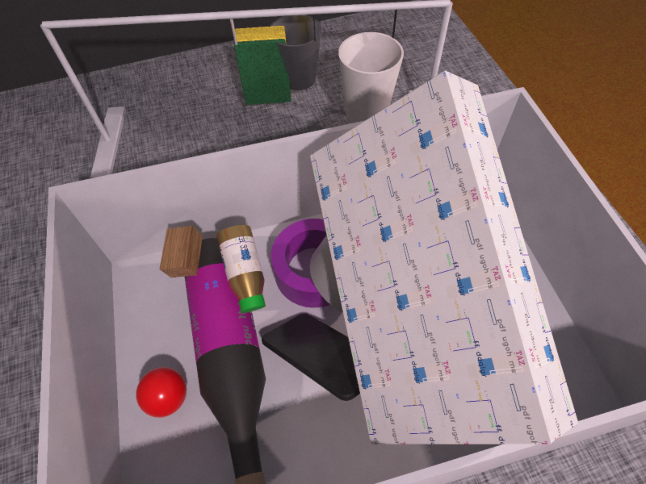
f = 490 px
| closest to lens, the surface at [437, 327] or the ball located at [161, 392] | surface at [437, 327] |
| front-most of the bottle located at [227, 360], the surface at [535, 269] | bottle located at [227, 360] |
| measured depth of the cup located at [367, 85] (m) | 0.668 |
